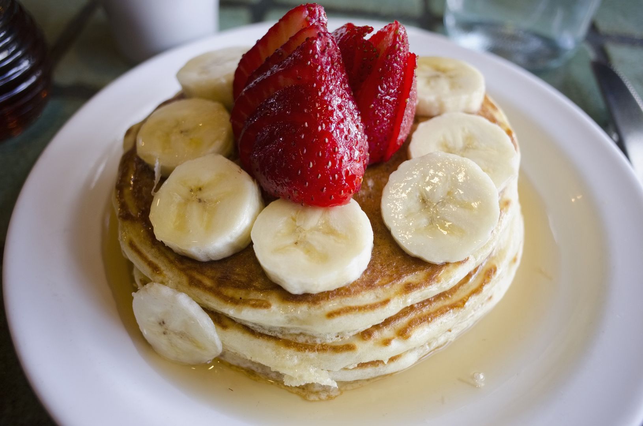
Report the longest visible dimension of the sliced banana ring seen at <313, 245>. Use metres. Answer in a sentence. End to end, the sliced banana ring seen at <313, 245> spans about 0.034 metres.
Wider than 0.08 metres? I mean the strawberry slice seen at <304, 127>. Yes or no? no
Does the golden brown pancake seen at <339, 315> fit in 0.2 metres of space side to side? Yes or no? yes
